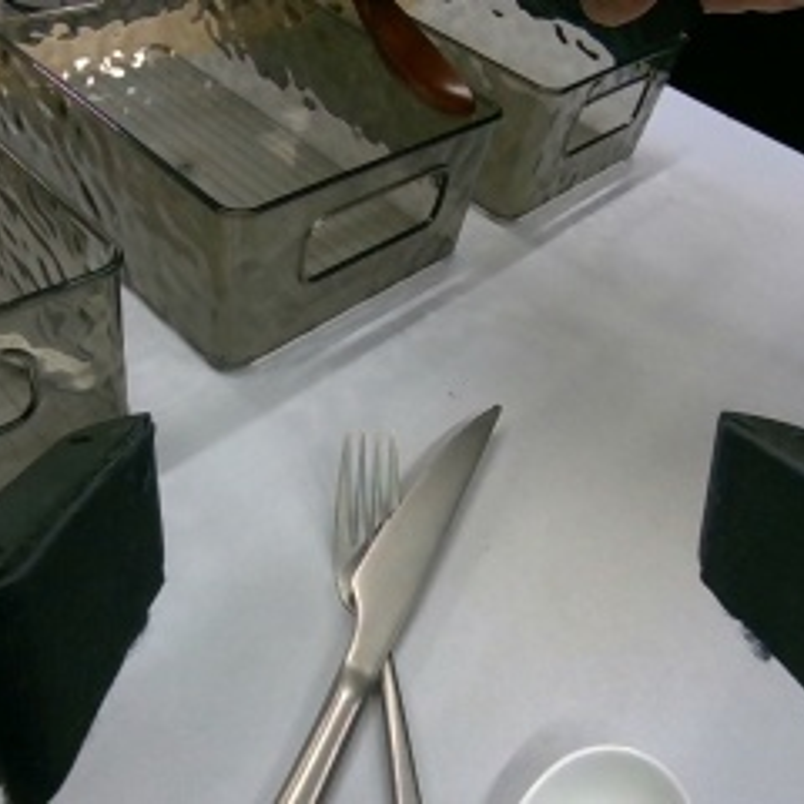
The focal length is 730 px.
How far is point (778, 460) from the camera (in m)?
0.083
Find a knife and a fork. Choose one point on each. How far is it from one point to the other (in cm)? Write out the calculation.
Knife: at (403, 551), depth ~ 24.2 cm
Fork: at (366, 480), depth ~ 26.5 cm
Gap in the image plane ~ 2.4 cm
Depth gap = 26.5 - 24.2 = 2.3 cm
Distance = sqrt(gap in the image plane**2 + depth gap**2) = sqrt(2.4**2 + 2.3**2) = 3.3 cm
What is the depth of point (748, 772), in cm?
22.1
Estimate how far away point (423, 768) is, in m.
0.205
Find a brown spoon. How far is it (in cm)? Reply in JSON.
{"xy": [417, 61], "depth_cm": 29.0}
